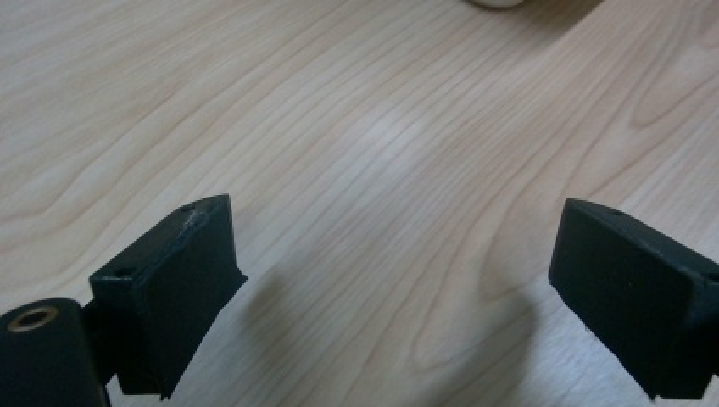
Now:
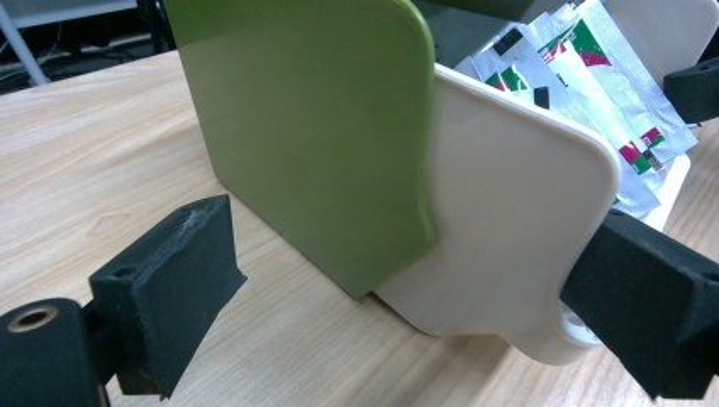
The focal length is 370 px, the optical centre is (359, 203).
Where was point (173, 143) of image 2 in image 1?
out of view
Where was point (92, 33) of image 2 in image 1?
out of view
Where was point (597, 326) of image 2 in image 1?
on the gripper
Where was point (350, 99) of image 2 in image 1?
out of view
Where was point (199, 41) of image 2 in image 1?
out of view
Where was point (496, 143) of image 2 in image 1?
out of view
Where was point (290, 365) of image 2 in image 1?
out of view
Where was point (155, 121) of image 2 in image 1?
out of view
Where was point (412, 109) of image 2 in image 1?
out of view
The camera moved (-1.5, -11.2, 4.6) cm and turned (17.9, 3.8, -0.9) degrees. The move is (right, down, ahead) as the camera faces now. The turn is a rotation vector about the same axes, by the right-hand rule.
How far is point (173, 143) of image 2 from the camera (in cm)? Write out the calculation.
Match in image 1: out of view, so can't triangulate
Depth: about 25.2 cm
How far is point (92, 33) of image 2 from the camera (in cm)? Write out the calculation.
Match in image 1: out of view, so can't triangulate
Depth: about 167.2 cm
